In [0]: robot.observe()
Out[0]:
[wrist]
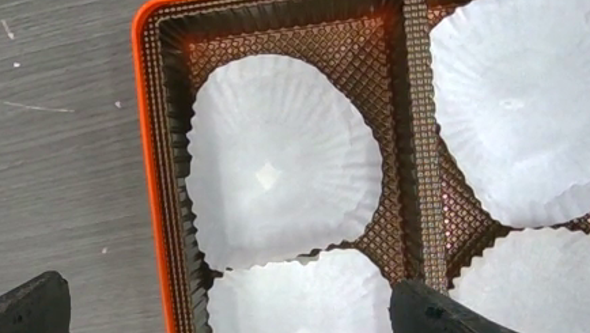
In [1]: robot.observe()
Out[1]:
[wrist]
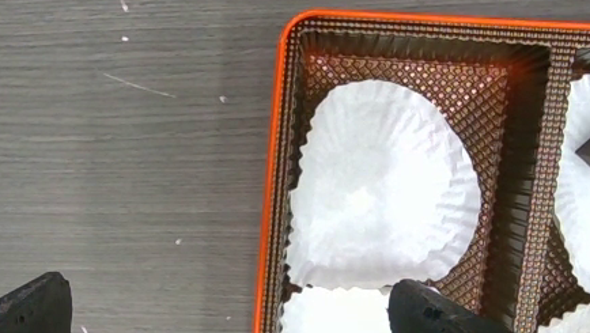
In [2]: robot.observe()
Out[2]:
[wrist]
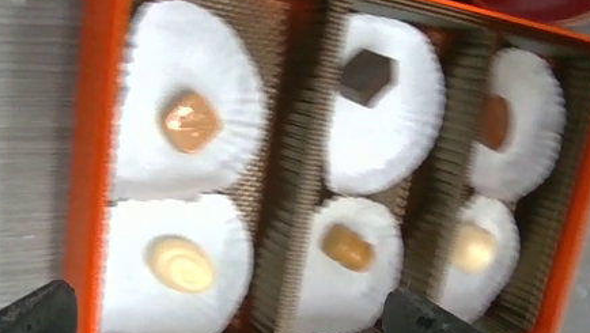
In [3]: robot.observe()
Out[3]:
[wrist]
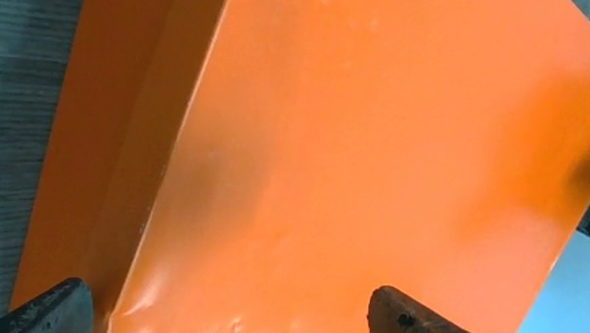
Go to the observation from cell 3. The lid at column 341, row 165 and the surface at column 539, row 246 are 20.5 cm apart.
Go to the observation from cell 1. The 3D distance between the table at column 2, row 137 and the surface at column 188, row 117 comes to 9.6 cm.
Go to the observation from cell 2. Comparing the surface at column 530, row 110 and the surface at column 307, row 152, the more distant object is the surface at column 530, row 110.
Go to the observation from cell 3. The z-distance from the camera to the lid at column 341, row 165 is 18.6 cm.
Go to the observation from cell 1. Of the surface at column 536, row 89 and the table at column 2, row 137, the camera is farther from the table at column 2, row 137.
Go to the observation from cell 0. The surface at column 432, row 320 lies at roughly 11.8 cm from the camera.
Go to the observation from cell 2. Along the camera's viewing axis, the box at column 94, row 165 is 23.5 cm out.
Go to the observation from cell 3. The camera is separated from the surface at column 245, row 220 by 16.5 cm.
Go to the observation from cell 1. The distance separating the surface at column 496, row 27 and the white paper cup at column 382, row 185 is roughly 8.4 cm.
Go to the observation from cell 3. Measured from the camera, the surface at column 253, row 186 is 16.2 cm away.
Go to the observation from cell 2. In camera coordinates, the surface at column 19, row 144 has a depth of 26.0 cm.
